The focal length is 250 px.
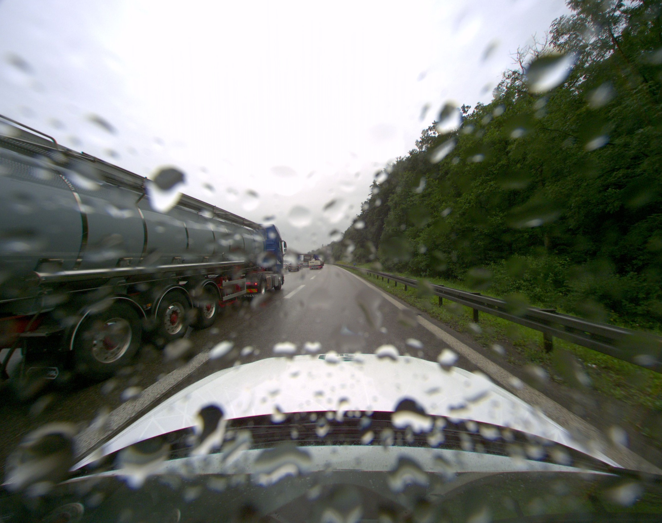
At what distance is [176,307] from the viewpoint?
482 centimetres

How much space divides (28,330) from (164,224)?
2473 mm

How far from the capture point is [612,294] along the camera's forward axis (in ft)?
26.2

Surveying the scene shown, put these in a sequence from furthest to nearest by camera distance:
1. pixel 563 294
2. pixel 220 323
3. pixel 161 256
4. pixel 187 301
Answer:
pixel 563 294 → pixel 220 323 → pixel 187 301 → pixel 161 256

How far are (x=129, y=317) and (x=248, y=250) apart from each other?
19.7 ft

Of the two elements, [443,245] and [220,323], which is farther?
[443,245]

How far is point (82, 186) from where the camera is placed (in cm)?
349

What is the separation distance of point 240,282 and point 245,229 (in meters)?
2.22

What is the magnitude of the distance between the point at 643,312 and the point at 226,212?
12.6m

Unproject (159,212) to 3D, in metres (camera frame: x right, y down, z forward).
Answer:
(-3.45, -0.91, 4.86)

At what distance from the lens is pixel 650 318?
7.09 metres

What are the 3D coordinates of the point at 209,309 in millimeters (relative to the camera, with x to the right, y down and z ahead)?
(-3085, 1188, 6035)

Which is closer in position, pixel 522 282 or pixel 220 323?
pixel 220 323

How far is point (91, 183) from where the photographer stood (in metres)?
3.58

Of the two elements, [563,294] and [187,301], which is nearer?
[187,301]

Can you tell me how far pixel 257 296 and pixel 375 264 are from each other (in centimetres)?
6072

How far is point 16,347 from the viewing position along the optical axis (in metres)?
3.19

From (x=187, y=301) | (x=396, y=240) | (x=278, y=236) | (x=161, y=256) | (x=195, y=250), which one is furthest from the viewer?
(x=396, y=240)

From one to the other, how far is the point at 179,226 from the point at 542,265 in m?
12.9

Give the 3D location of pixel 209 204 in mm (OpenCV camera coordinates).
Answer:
(-3333, -1455, 6547)

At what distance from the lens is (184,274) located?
6.38 metres

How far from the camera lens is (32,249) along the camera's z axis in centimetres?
274

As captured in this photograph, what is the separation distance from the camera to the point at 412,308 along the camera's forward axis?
25.7 ft
